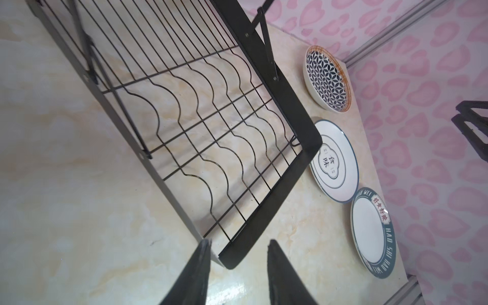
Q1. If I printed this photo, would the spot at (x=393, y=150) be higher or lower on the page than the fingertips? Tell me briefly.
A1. In the photo, the spot at (x=393, y=150) appears higher than the fingertips.

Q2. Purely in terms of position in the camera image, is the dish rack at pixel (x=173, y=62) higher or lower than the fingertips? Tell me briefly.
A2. In the camera image, the dish rack at pixel (x=173, y=62) appears higher than the fingertips.

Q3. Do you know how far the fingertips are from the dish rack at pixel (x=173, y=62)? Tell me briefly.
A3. Something like 28.1 cm.

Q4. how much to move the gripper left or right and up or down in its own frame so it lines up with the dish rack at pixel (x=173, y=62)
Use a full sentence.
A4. Move the gripper 10.5 cm to the left and 8.4 cm up.

